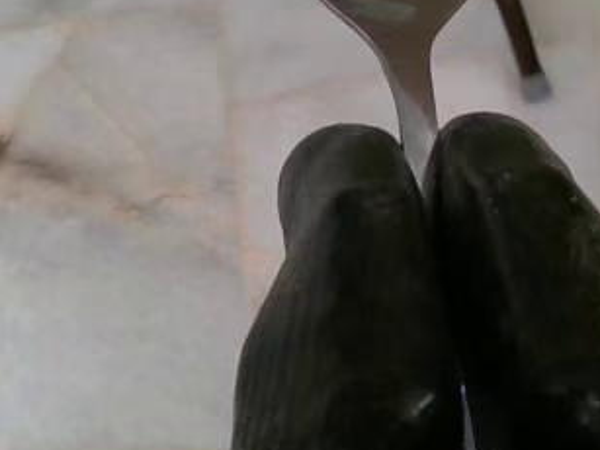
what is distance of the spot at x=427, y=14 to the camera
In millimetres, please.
107 millimetres

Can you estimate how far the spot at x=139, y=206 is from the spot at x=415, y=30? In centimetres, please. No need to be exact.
64 centimetres

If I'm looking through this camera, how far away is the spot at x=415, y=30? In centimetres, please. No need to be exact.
11 centimetres

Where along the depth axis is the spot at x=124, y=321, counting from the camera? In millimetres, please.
709 millimetres

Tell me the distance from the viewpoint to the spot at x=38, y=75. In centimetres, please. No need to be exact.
77 centimetres

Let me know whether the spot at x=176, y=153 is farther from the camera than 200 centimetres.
No

